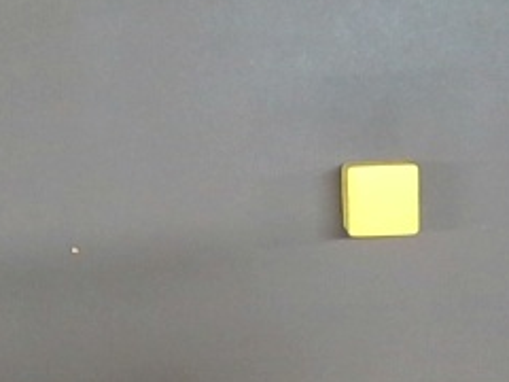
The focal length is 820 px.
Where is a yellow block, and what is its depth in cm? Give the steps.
Location: (378, 187)
Edges: (342, 199), (418, 199)
Span in pixels = 418 − 342 = 76 px
Physical span ≈ 5.3 cm
Depth = focal length × physical span ÷ span in pixels = 820 × 5.3 ÷ 76 = 57.2 cm
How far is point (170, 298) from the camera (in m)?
0.636
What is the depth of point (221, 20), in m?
0.588
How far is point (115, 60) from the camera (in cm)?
59.4
